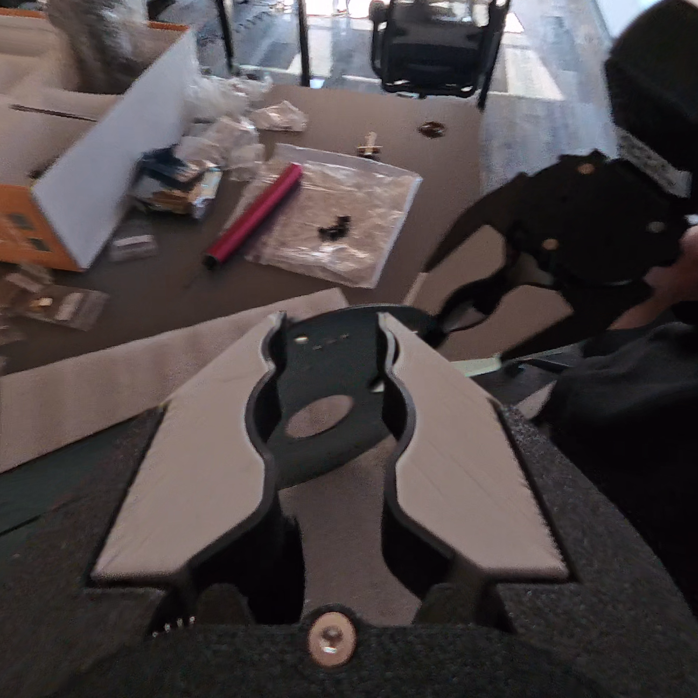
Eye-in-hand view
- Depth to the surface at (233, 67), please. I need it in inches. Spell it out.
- one hundred inches
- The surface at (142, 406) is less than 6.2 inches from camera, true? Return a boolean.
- false
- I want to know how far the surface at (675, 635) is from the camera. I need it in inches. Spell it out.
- two inches
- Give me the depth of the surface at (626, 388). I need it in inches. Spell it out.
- fifteen inches
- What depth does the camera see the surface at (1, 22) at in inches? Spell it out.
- twenty-one inches
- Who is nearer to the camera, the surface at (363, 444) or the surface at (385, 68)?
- the surface at (363, 444)
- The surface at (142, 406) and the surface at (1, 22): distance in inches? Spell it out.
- twenty-two inches
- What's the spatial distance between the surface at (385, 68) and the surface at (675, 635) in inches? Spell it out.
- ninety-six inches
